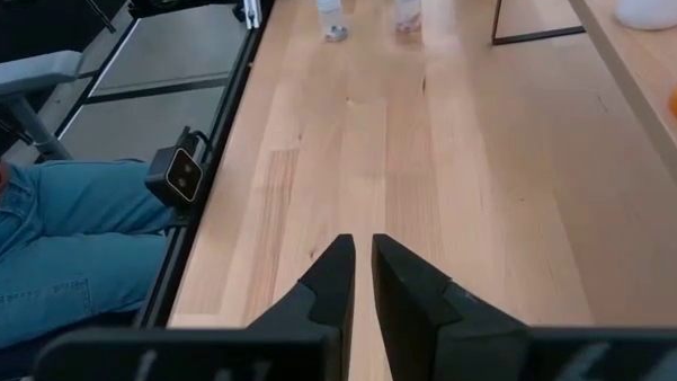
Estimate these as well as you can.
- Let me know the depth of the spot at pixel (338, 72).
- around 46.5 centimetres
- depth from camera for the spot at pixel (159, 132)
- around 179.7 centimetres
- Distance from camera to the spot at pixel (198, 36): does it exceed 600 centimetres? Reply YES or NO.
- NO
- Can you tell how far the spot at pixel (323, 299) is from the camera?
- around 6.8 centimetres
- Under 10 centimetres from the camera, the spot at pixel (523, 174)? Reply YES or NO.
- NO
